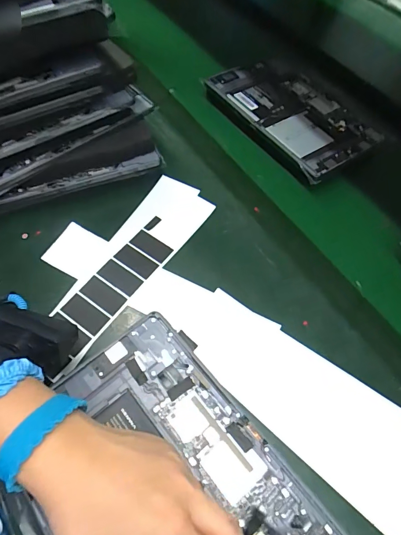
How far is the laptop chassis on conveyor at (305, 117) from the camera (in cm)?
53.6
